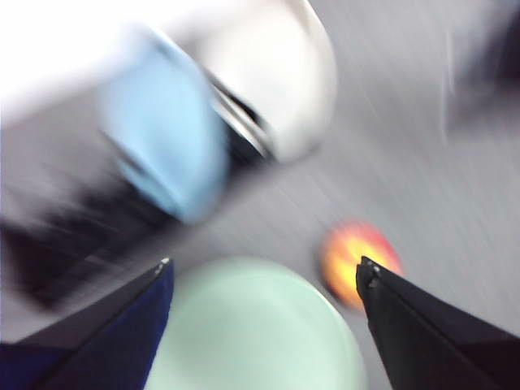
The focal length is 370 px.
Relative to the jaws and in their own frame, the green plate at pixel (255, 324) is 1.1 centimetres to the left, 18.8 centimetres down and 19.7 centimetres forward.
